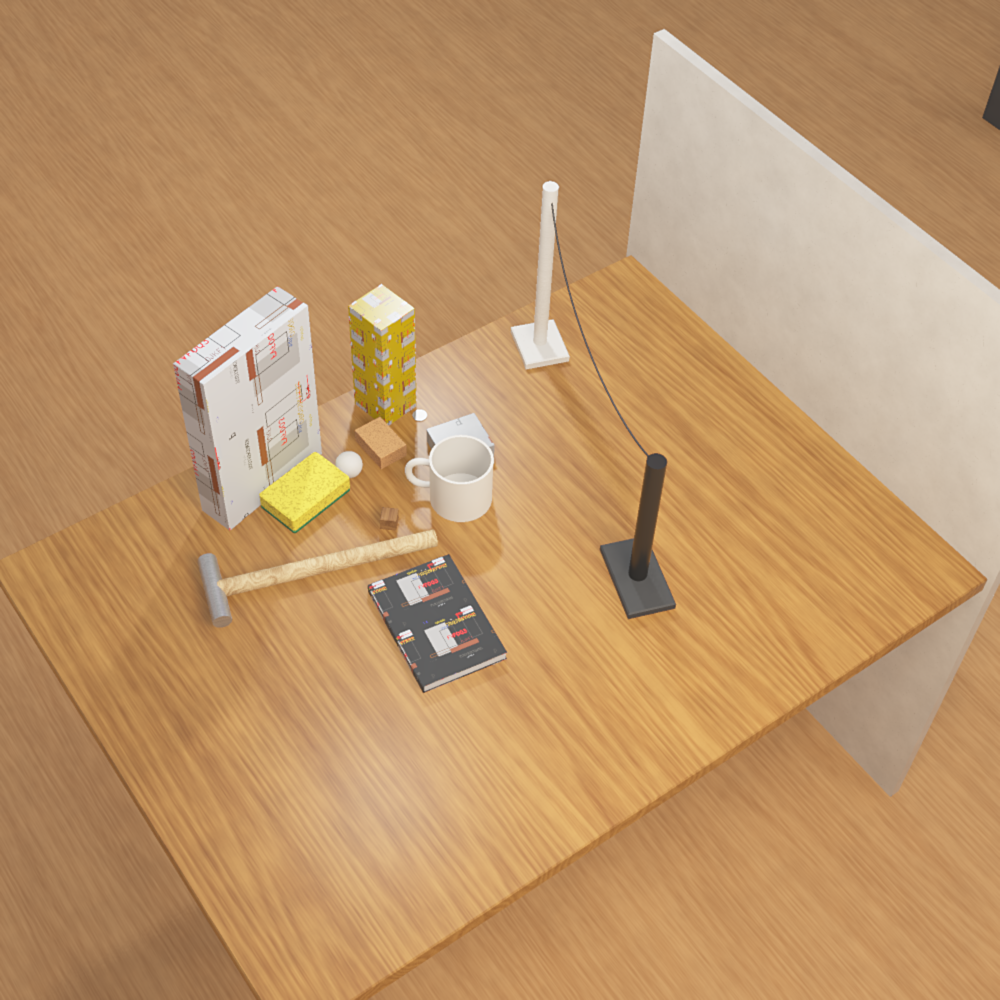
Depth reading at the box at (x=383, y=354)?
Answer: Somewhere near 221 cm.
Could you check which is nearer to the camera, the block at (x=389, y=518) or point (x=322, y=396)?
Answer: The block at (x=389, y=518) is nearer the lens.
Which one is closer up, point (x=462, y=514) or point (x=853, y=133)?
Answer: Point (x=462, y=514) is closer to the camera.
Taking 100 cm as the threshold, is the ball at (x=349, y=463) beyond it from the camera? Answer yes or no.
Answer: Yes
Estimate depth: the hammer at (x=298, y=570).
Answer: Its depth is about 213 cm.
